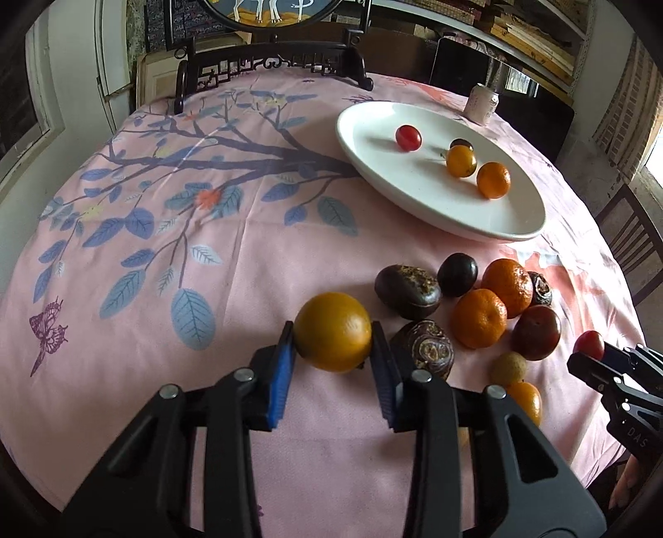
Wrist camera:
Report the depth value at pixel (482, 354).
14.0 cm
From the camera, how far is pixel (190, 177)?
21.1 cm
Please tell me the depth of pixel (185, 285) as seen from the camera.
14.4 cm
camera to pixel (356, 118) longer than camera to pixel (368, 289)? Answer yes or no.
yes
Guess how far pixel (199, 81) is from the lens.
34.3 cm
Looking at this photo, what's the depth of pixel (415, 209)?
17.4 cm
What is the distance between pixel (199, 81) and pixel (190, 177), measured point to point?
31.3 cm
